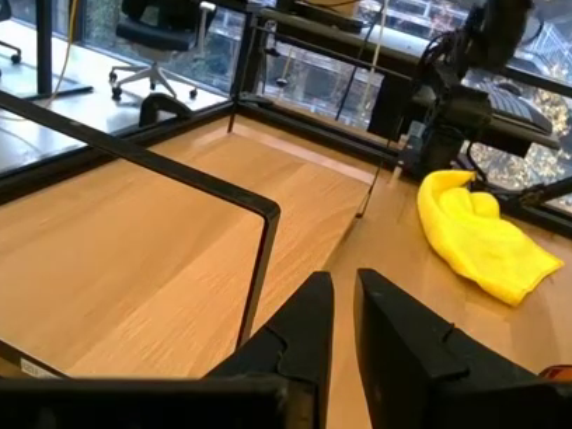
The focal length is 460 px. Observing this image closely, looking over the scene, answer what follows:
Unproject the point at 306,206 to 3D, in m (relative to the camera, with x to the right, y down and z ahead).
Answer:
(0.021, -0.008, 0.471)

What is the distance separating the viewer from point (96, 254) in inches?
12.86

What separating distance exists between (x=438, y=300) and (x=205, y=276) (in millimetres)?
251

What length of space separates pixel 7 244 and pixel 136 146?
0.691ft

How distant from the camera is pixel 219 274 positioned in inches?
13.50

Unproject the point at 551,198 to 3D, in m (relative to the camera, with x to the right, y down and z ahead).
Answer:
(0.416, -0.025, 0.692)

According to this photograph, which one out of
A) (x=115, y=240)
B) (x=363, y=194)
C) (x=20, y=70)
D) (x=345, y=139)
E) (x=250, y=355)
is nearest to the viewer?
(x=250, y=355)

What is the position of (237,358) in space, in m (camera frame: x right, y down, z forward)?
(-0.007, 0.020, 0.064)

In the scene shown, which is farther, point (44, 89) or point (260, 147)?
point (44, 89)

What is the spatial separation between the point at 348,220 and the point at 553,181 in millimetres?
414

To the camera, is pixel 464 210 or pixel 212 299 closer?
pixel 212 299

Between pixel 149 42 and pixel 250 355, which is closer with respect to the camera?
pixel 250 355

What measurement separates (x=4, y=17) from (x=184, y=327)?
9.697 feet

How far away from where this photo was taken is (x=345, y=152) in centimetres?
76.8

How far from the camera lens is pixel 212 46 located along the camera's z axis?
2595mm

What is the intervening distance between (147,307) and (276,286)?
97 mm

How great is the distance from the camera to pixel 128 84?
109.28 inches

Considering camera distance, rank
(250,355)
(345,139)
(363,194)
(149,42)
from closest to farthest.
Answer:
(250,355)
(363,194)
(345,139)
(149,42)

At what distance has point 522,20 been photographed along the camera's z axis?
0.576m

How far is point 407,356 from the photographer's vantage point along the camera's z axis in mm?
65

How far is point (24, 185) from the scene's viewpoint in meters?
0.442

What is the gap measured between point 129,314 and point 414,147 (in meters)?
0.588

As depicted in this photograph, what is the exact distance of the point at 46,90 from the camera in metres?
2.430
